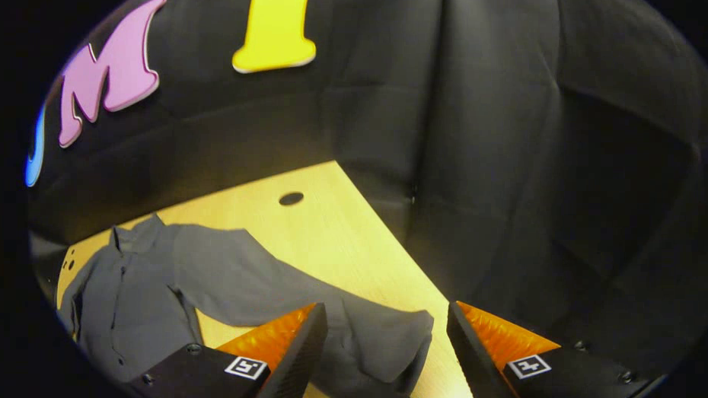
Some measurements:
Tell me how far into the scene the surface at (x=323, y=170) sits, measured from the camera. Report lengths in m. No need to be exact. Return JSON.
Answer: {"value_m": 0.62}
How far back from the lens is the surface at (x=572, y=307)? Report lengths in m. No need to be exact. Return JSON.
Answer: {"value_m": 0.35}
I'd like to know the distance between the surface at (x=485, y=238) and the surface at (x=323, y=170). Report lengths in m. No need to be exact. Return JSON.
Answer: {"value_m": 0.45}
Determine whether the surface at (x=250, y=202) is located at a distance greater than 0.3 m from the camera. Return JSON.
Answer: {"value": true}
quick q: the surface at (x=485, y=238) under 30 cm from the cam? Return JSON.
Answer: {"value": false}
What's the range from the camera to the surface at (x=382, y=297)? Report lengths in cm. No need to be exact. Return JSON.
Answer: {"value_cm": 27}
